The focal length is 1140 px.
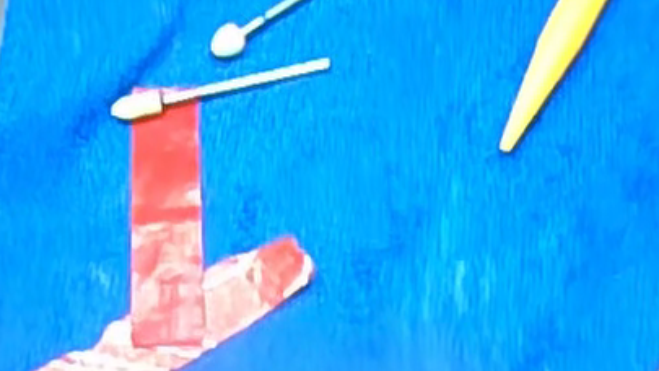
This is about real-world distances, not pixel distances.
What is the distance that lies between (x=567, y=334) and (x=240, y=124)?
78 millimetres

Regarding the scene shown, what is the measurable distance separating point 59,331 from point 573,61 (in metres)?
0.119

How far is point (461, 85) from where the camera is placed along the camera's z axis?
0.803 ft

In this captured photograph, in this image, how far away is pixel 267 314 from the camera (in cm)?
21.7

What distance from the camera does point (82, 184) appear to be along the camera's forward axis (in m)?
0.232

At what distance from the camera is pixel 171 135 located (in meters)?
0.236

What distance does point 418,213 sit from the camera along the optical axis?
230mm

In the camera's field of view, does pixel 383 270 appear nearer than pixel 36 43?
Yes

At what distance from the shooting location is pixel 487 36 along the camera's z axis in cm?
25.1

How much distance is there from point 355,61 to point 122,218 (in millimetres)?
61

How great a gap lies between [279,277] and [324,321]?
1.2 centimetres

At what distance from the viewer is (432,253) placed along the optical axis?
0.226m

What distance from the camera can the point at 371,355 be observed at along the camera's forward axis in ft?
0.706

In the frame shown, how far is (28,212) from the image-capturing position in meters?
0.228

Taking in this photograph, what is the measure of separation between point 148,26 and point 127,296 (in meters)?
0.060

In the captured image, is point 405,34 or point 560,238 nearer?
point 560,238

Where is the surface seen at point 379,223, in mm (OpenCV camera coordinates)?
(10, 8, 228)

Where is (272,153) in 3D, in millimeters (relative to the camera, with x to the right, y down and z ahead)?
(-12, -7, 236)

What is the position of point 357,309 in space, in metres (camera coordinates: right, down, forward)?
(0.005, 0.024, 0.219)

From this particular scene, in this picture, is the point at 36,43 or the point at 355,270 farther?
the point at 36,43

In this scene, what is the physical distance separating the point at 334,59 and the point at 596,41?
0.056m
